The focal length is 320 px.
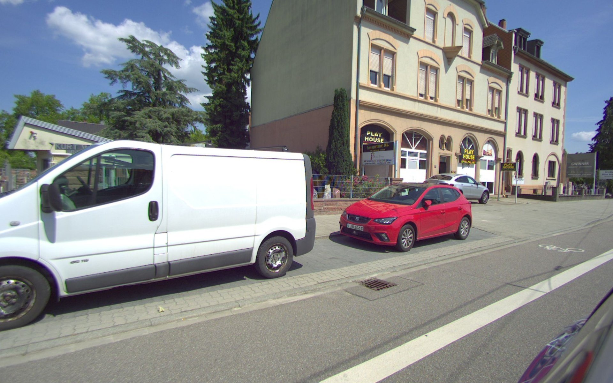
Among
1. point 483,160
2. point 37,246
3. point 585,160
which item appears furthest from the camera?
point 585,160

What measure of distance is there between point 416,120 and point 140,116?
45.6m

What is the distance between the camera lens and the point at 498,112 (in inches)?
952

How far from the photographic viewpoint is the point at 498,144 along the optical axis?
2396 centimetres

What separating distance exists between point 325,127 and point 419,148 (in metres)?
6.13

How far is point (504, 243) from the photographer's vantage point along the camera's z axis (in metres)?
8.02

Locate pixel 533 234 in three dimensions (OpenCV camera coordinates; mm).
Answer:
(6930, 1344, 9484)

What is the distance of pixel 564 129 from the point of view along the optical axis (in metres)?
31.0

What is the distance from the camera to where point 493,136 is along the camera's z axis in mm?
23453

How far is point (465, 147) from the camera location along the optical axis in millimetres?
21378

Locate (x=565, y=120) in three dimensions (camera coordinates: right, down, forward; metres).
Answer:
(25.65, -6.30, 30.92)

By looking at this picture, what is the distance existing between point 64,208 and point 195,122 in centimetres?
7127

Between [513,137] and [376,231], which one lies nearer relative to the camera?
[376,231]

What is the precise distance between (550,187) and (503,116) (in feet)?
21.5

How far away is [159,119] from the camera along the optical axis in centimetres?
5398

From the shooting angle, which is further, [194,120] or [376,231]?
[194,120]

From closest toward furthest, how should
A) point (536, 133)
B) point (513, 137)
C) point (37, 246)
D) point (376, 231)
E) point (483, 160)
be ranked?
point (37, 246), point (376, 231), point (483, 160), point (513, 137), point (536, 133)

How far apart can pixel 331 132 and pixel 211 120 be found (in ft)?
43.8

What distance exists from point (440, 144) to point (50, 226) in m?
20.5

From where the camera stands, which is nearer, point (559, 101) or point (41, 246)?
point (41, 246)

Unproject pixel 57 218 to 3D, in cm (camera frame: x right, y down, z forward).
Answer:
(-255, 31, 329)

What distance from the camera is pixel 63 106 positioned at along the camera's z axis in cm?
7483

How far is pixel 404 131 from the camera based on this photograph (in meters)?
18.0
